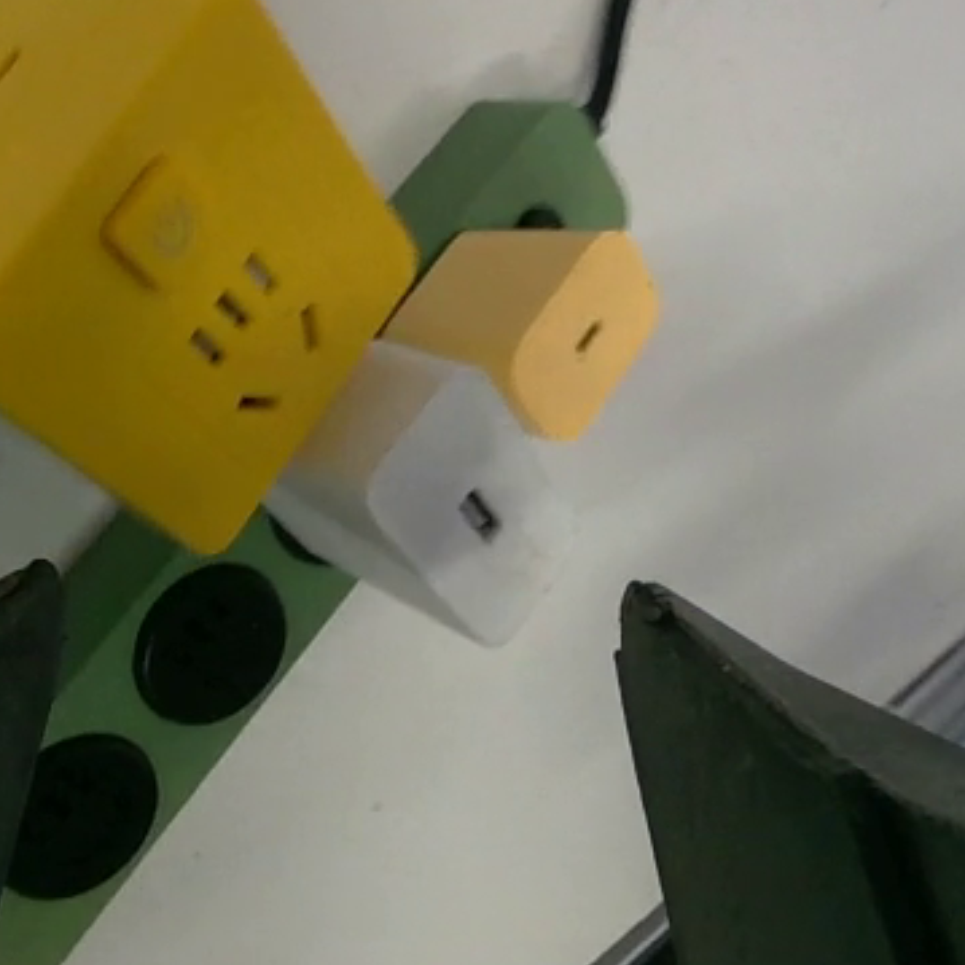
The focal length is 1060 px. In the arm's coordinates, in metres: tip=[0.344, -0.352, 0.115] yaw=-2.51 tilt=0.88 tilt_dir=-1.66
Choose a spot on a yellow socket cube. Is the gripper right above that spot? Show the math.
Yellow socket cube: at (90, 197)
Spot straight below the gripper: (56, 456)
Gap right in the image ≈ -0.029 m, after correcting for the viewing angle (in raw pixels, the point is right of the landing spot)
Gap up in the image ≈ 0.055 m
Image right, in the arm's axes = (cos(yaw), sin(yaw)) = (cos(-2.51), sin(-2.51)) = (-0.807, -0.590)
Image up, in the arm's axes = (-sin(yaw), cos(yaw)) = (0.590, -0.807)
Move = gap right × image right + gap up × image up = -0.029 × (-0.807, -0.590) + 0.055 × (0.590, -0.807) = (0.056, -0.027) m
Goal = tip + move = (0.344, -0.352) + (0.056, -0.027) = (0.400, -0.379) m
Distance to move = √(0.056² + (-0.027)²) = 0.062 m
Lined up (within 0.02 m)? 0.062 ≥ 0.02, so no
